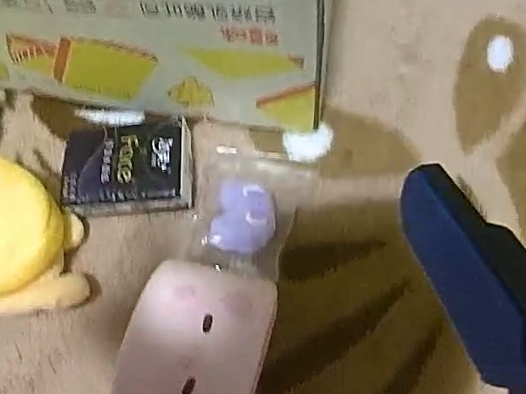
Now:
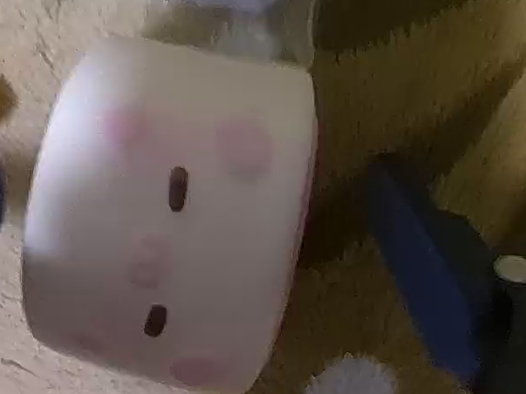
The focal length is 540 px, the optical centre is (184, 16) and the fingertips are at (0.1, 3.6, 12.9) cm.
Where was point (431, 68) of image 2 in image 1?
[346, 289]
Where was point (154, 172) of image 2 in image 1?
[196, 314]
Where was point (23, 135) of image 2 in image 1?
[103, 310]
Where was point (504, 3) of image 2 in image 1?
[394, 254]
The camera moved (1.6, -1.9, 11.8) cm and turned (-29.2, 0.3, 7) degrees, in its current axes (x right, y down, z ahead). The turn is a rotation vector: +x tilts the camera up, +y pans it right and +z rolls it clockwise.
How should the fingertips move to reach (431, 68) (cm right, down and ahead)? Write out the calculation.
In image 1: (346, 289)
Lens distortion: too large to triangulate
Estimated depth ≈ 12.9 cm
Right of the camera ≈ 6.4 cm
Down from the camera ≈ 1.3 cm
Offset = (right, down, depth) - fingertips = (6.4, 1.3, 12.9) - (0.1, 3.6, 12.9) = (6.3, -2.3, 0.0) cm
Would closing now pinch that exact spot? no
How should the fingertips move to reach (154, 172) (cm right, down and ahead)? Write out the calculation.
In image 1: (196, 314)
Lens distortion: too large to triangulate
Estimated depth ≈ 9.4 cm
Right of the camera = (x - centre x) * depth / focal length = (154 - 184) * 9.4 / 540 = -0.5 cm
Down from the camera = (y - centre y) * depth / focal length = (172 - 16) * 9.4 / 540 = 2.7 cm
Offset = (right, down, depth) - fingertips = (-0.5, 2.7, 9.4) - (0.1, 3.6, 12.9) = (-0.6, -0.9, -3.5) cm
Would closing now pinch that exact spot? maybe
